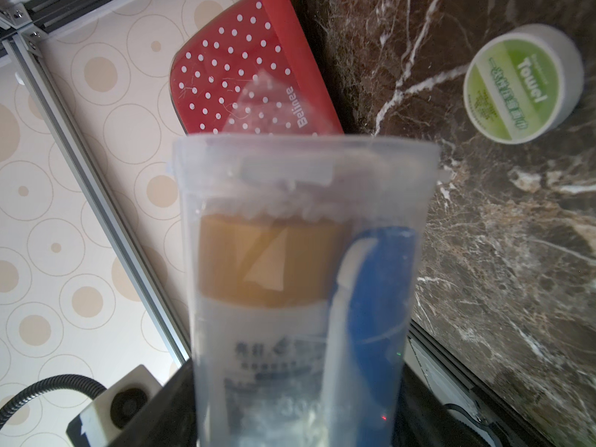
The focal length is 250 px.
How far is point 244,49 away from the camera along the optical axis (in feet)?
0.918

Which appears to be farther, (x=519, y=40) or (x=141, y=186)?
(x=141, y=186)

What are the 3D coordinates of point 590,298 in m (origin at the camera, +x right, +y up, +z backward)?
(0.152, -0.036, -0.131)

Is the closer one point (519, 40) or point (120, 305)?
point (519, 40)

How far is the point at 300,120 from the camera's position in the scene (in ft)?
0.978

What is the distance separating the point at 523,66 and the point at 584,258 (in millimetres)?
93

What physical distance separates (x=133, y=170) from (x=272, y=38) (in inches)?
13.97

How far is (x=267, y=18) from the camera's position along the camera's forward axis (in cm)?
27.2

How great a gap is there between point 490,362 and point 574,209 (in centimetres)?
20.9

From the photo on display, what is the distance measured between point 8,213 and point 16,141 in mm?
120

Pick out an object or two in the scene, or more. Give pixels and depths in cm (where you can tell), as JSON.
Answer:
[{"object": "jar", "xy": [299, 270]}, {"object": "gold-capped bottle", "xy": [267, 259]}, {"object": "round green-labelled packet", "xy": [519, 82], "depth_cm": 10.9}, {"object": "blue toothbrush", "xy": [375, 289]}]

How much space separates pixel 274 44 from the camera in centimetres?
27.7

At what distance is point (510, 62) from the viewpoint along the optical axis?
108 millimetres

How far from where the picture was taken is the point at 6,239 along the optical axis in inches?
17.47

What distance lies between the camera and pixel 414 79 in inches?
7.07

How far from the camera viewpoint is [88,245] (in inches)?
18.06

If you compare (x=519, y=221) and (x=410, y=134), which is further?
(x=410, y=134)

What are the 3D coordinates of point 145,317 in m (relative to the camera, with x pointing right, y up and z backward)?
(-0.295, -0.168, -0.479)
